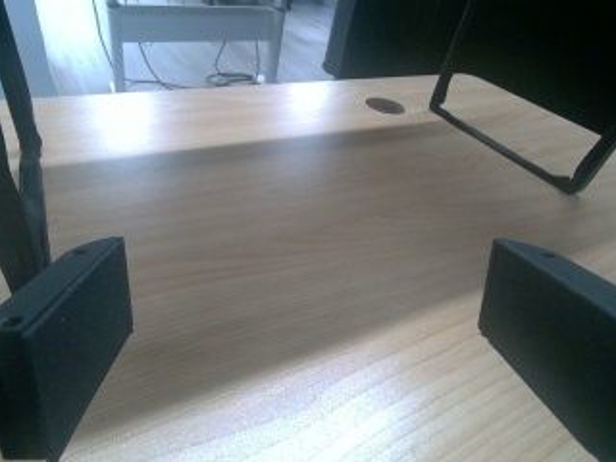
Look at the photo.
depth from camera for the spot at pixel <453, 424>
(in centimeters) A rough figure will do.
18 centimeters
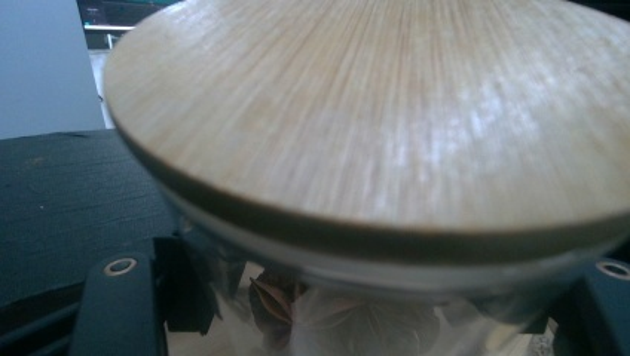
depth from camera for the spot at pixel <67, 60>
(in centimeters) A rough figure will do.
125 centimeters
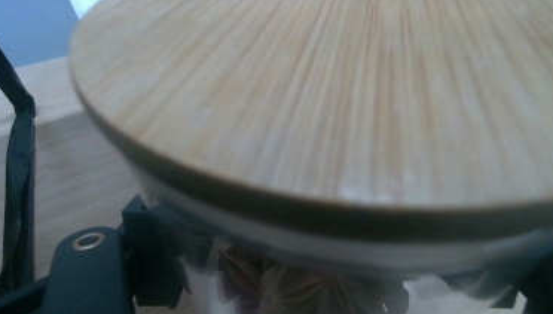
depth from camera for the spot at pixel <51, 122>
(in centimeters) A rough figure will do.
22 centimeters
